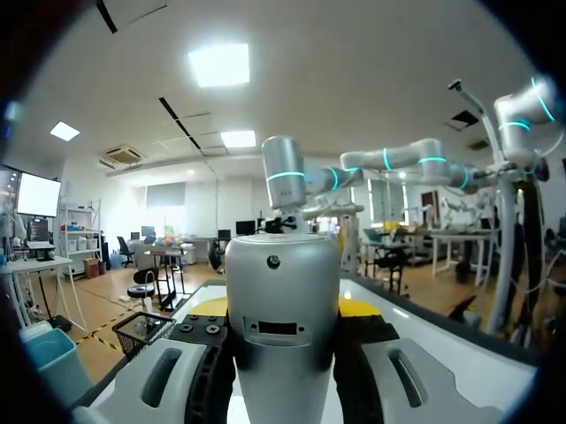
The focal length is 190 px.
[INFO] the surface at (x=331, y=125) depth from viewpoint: 2.82 metres
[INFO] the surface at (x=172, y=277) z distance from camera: 2.33 metres
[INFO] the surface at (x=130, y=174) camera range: 3.50 metres
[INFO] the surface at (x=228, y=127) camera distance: 2.74 metres
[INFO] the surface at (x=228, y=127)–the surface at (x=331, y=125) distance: 1.71 metres
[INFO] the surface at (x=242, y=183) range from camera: 4.89 metres
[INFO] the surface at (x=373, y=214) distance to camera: 4.52 metres
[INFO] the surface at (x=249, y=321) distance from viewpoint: 0.07 metres
